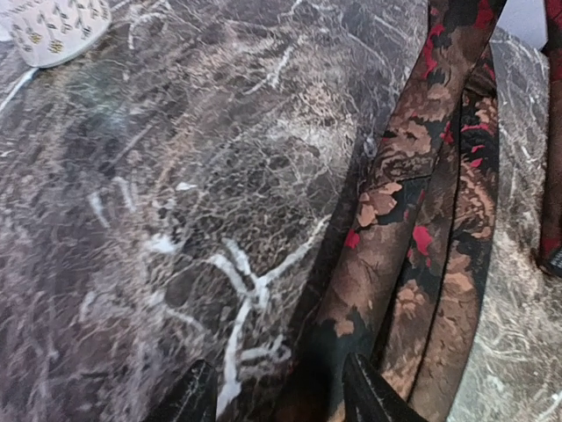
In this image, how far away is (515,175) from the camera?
0.163 meters

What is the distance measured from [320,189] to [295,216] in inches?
0.76

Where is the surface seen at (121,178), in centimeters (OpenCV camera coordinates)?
(-7.9, -1.8, 14.3)

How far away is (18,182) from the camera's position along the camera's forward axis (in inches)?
5.41

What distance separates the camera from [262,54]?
18.8 centimetres

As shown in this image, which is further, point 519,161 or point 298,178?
point 519,161

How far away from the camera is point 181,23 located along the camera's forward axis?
0.666 ft

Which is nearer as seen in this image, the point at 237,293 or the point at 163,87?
the point at 237,293

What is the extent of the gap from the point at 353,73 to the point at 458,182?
0.327 ft

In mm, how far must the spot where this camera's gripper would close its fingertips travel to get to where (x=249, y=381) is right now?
25

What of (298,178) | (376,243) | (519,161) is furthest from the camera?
(519,161)

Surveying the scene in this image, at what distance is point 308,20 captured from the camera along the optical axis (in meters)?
0.211

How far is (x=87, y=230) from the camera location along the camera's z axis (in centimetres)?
13.0

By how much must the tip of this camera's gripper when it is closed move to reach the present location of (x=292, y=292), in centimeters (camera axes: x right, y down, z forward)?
(0.6, -2.0, 3.3)

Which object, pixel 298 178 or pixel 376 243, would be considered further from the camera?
pixel 298 178

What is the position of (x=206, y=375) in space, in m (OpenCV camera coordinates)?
(-0.020, 0.048, 0.079)

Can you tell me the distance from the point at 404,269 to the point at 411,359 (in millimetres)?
40

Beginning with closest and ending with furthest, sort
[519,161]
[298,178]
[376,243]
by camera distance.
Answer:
[376,243], [298,178], [519,161]

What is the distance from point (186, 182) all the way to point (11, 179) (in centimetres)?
12.1

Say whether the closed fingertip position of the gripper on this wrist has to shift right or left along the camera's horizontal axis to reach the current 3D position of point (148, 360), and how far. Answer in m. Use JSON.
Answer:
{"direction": "left", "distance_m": 0.055}

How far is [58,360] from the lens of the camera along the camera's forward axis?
0.337 feet

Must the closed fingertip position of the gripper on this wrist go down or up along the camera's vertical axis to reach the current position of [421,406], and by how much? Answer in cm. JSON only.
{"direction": "down", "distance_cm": 3.0}

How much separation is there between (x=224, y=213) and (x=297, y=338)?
0.064 metres

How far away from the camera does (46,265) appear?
120 millimetres

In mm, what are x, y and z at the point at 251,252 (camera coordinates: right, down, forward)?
(-10, 18, 131)

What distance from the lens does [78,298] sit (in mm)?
116

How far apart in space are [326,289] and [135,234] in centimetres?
9.0
